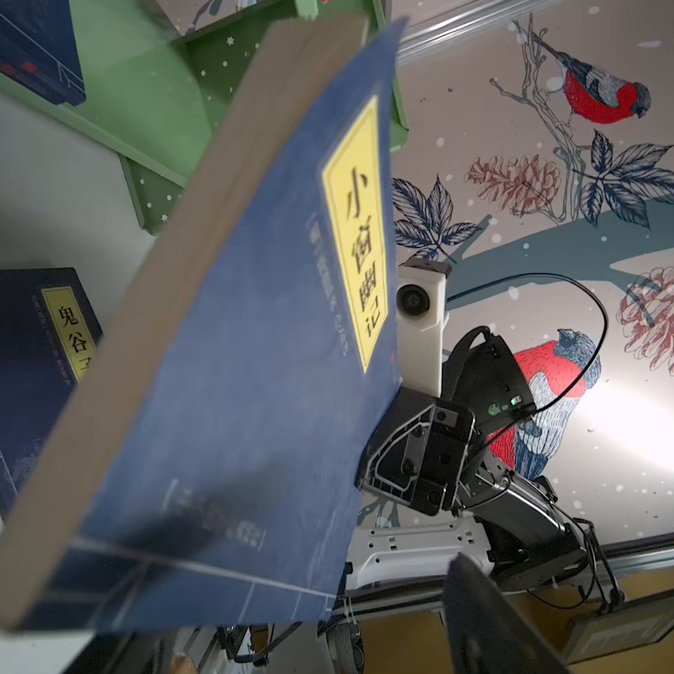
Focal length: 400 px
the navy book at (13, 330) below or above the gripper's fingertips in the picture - above
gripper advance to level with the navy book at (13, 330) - 8 inches
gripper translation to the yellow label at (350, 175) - 0 inches to the right / 3 inches up / 1 inch forward
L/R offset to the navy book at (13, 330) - 8 inches to the left
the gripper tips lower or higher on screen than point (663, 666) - higher
